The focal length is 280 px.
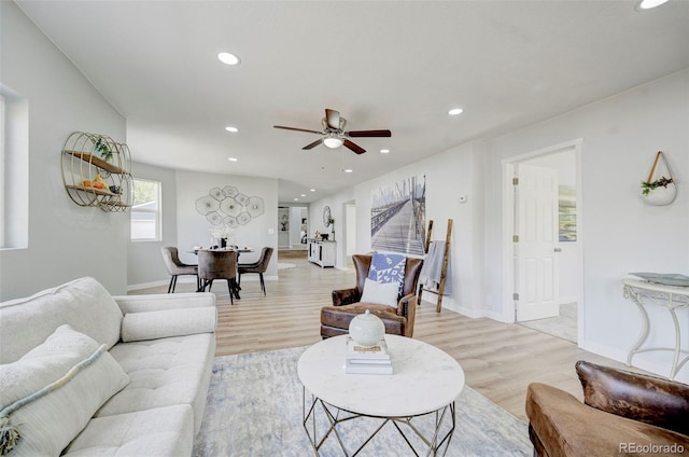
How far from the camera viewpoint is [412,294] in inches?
106

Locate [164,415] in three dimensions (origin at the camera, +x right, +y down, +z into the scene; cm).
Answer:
(-69, 71, 108)

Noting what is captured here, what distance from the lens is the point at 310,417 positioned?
1.73m

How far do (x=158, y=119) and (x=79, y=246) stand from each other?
1.69 meters

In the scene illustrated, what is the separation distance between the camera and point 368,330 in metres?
1.47

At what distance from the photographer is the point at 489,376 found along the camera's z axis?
226 centimetres

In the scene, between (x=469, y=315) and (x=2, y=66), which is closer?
(x=2, y=66)

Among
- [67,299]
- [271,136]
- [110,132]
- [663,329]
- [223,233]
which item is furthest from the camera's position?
[223,233]

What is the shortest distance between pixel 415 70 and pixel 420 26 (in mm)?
476

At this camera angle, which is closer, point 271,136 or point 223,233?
point 271,136

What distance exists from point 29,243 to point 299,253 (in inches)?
401

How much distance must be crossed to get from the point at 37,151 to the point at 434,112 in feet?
10.4

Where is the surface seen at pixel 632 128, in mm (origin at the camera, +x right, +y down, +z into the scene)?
(2547, -881, 2500)

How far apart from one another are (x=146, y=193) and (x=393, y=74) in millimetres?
5576

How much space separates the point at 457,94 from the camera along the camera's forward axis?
8.36ft

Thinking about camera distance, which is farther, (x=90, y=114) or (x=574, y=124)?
(x=574, y=124)

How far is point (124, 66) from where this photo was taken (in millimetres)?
2188

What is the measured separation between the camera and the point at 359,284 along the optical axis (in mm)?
3082

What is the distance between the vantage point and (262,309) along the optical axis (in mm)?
4156

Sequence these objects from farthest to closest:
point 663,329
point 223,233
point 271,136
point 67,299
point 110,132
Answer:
point 223,233, point 271,136, point 110,132, point 663,329, point 67,299

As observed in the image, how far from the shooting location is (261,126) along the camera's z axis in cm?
338

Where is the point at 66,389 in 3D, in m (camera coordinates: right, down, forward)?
(-0.95, 0.55, 0.97)

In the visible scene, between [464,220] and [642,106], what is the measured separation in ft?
6.65
